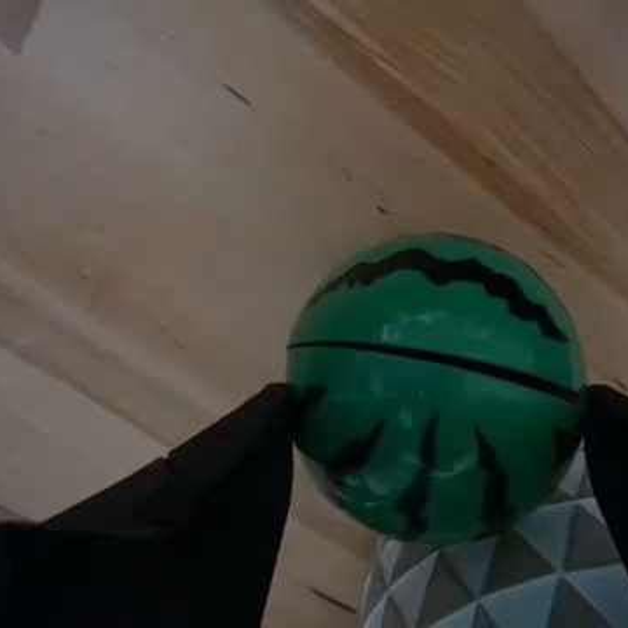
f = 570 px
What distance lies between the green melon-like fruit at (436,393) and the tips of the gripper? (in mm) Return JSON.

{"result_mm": 18}

